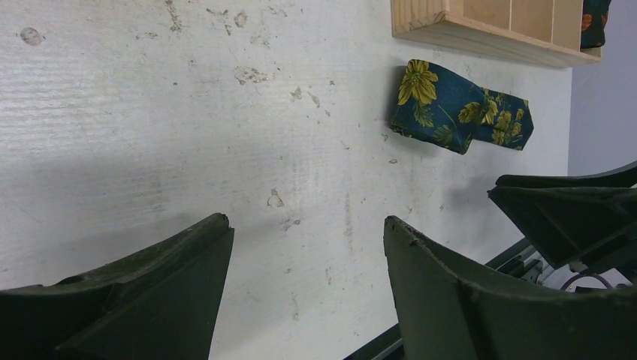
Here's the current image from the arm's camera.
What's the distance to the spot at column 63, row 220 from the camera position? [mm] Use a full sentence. Relative to the camera, the spot at column 63, row 220 sits at a depth of 147 mm.
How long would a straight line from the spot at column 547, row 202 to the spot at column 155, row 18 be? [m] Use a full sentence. As the crow flies, the spot at column 547, row 202 to the spot at column 155, row 18 is 0.311 m.
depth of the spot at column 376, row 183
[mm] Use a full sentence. The spot at column 376, row 183 has a depth from the camera of 276 mm.
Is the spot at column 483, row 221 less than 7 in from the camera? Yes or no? no
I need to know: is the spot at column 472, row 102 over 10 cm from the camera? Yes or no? yes
